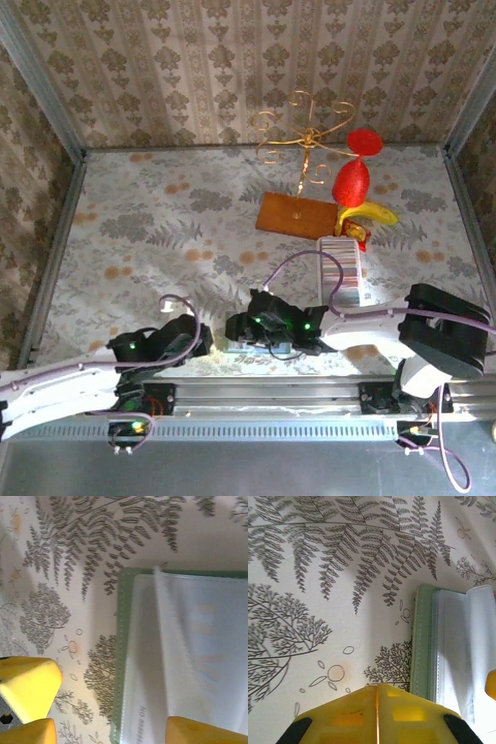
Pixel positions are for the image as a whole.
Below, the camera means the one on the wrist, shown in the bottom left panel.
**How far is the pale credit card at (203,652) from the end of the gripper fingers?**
The distance from the fingertips to the pale credit card at (203,652) is 4.8 cm.

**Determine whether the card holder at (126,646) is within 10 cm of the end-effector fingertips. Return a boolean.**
true

